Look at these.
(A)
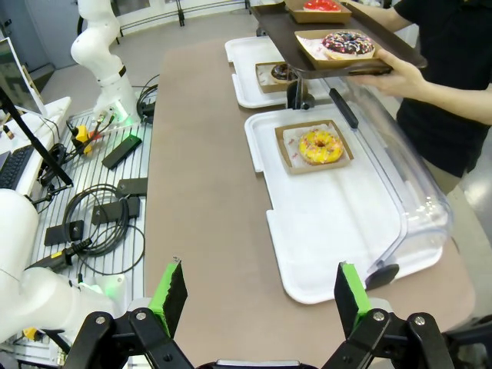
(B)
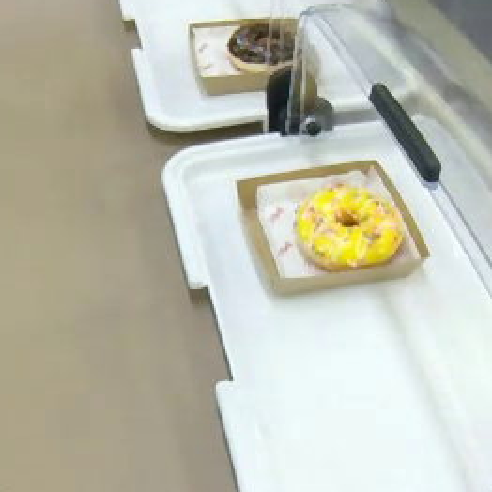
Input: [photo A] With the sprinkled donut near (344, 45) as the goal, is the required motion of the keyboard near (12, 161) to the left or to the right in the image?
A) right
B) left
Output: A
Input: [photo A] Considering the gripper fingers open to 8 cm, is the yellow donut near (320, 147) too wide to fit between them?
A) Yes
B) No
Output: A
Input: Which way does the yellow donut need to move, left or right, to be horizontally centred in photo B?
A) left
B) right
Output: A
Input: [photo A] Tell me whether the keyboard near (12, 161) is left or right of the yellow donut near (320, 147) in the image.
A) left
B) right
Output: A
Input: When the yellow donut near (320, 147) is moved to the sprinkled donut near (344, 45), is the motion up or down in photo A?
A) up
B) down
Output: A
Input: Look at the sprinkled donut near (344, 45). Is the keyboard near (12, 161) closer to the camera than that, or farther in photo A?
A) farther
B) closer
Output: A
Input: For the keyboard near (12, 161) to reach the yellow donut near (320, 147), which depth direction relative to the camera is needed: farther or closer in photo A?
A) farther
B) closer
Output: B
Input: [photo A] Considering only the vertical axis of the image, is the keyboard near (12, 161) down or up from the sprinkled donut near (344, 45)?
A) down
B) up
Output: A
